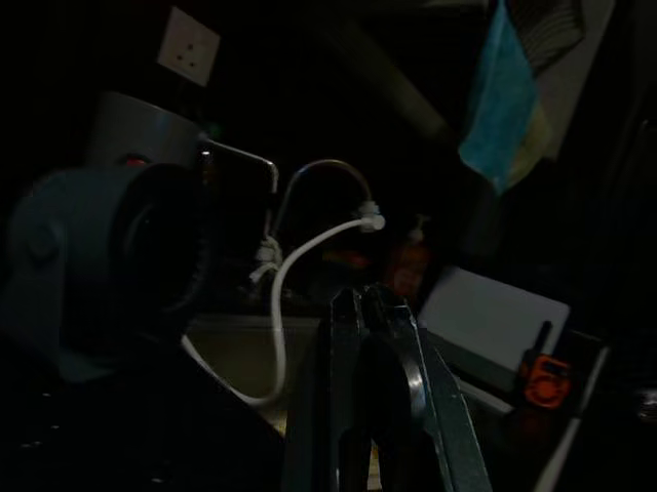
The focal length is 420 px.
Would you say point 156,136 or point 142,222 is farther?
point 156,136

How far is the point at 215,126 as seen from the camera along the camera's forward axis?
2.150ft

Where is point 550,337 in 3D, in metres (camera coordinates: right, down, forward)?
(0.491, 0.217, 0.921)

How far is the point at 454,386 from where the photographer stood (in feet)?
0.250

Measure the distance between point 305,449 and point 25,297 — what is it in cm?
33.7

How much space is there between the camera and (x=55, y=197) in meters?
0.323

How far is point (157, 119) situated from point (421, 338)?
19.06 inches

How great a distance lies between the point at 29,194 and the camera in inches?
13.29

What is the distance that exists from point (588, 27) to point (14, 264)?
1145 millimetres

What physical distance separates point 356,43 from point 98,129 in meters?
0.546

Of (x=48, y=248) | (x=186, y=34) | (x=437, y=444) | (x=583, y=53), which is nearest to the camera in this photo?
(x=437, y=444)

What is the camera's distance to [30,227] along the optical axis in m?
0.317

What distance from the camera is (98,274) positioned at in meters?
0.301

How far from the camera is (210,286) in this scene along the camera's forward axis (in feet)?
1.419

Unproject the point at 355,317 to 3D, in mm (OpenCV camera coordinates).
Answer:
(5, 16, 90)

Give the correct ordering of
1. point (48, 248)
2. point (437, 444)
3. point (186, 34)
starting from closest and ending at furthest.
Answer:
point (437, 444), point (48, 248), point (186, 34)

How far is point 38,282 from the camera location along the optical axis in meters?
0.308

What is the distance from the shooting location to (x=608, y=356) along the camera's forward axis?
0.875 m

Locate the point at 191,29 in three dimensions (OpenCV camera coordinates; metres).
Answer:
(-0.208, -0.316, 0.611)

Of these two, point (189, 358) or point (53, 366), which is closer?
point (53, 366)

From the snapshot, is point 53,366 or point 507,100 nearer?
point 53,366

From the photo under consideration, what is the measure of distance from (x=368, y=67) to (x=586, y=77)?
0.514 meters

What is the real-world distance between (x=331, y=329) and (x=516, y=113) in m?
0.752
